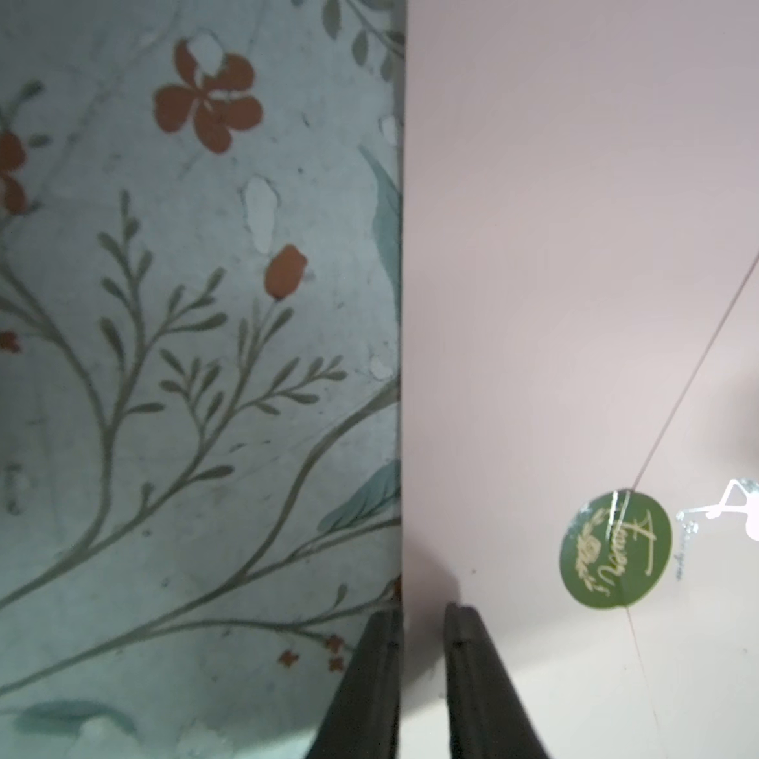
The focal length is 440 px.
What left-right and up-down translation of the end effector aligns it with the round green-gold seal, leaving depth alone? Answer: Roughly 4.0 centimeters to the right and 1.2 centimeters up.
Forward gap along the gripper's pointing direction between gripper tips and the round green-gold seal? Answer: It's 1.0 centimeters.
